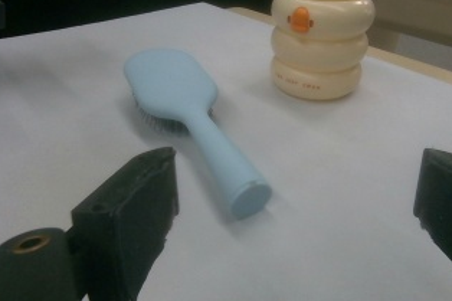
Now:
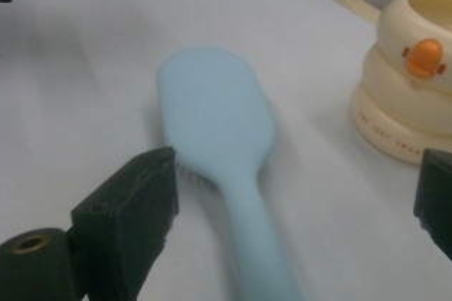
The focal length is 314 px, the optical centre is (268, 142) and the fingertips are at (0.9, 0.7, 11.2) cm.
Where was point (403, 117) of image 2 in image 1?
[303, 65]
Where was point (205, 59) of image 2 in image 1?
[157, 54]
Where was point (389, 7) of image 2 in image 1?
out of view
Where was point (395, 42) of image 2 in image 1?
[282, 15]
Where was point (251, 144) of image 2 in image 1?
[200, 94]
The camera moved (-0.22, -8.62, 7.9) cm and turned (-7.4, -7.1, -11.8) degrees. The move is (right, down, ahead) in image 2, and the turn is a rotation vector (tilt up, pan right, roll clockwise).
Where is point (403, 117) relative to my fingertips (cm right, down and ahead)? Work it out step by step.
Same point in image 1: (303, 65)
Lens distortion: small
Without the rotation = (303, 65) rotated by (7.4, 7.1, 11.8) degrees = (366, 32)
Disparity in y = 32 − 117 = -85 px
Pixels from centre = 32 − 142 = -110 px
Depth = (focal length × move down − pixels from centre × move ahead) / disparity = (314 × (-8.62) − (-110) × 7.9) / (-85) = (-2706.68 − (-869)) / (-85) = -1837.68 / (-85) = 21.6 cm
Right of the camera = (x − centre x) × depth / focal length = (403 − 268) × 21.6 / 314 = 9.3 cm
Down from the camera = (y − centre y) × depth / focal length = (117 − 142) × 21.6 / 314 = -1.7 cm
From the fingertips = (right, down, depth) − fingertips = (9.3, -1.7, 21.6) − (0.9, 0.7, 11.2) = (8.4, -2.4, 10.4) cm
Between the fingers? no
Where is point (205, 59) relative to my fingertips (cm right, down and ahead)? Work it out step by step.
Same point in image 1: (157, 54)
Lens distortion: small
Without the rotation = (157, 54) rotated by (7.4, 7.1, 11.8) degrees = (219, -5)
Disparity in y = -5 − 59 = -64 px
Pixels from centre = -5 − 142 = -147 px
Depth = (focal length × move down − pixels from centre × move ahead) / disparity = (314 × (-8.62) − (-147) × 7.9) / (-64) = (-2706.68 − (-1161.3)) / (-64) = -1545.38 / (-64) = 24.1 cm
Right of the camera = (x − centre x) × depth / focal length = (205 − 268) × 24.1 / 314 = -4.8 cm
Down from the camera = (y − centre y) × depth / focal length = (59 − 142) × 24.1 / 314 = -6.4 cm
From the fingertips = (right, down, depth) − fingertips = (-4.8, -6.4, 24.1) − (0.9, 0.7, 11.2) = (-5.7, -7.1, 12.9) cm
Between the fingers? no
